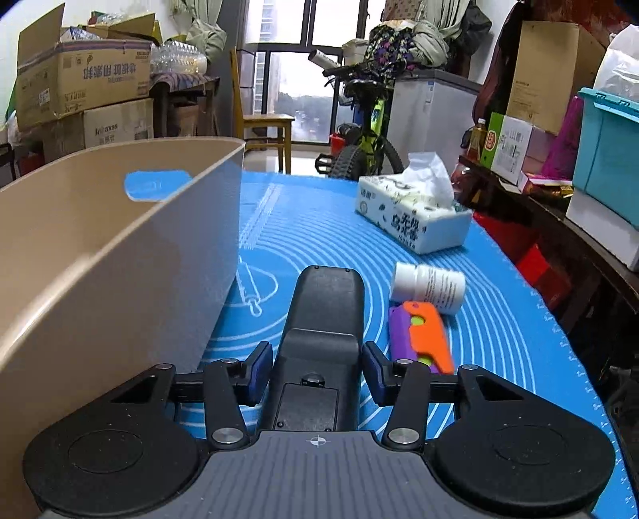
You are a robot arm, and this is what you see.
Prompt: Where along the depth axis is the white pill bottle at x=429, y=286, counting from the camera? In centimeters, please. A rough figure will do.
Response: 23 cm.

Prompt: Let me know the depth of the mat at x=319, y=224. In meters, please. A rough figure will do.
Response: 0.37 m.

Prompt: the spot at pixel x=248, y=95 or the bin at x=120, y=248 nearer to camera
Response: The bin at x=120, y=248.

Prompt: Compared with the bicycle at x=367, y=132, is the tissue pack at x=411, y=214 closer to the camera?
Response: Yep.

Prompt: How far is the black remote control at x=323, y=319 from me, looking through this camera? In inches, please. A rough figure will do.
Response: 5 in.

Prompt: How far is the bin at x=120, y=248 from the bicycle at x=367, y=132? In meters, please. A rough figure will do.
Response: 0.96 m.

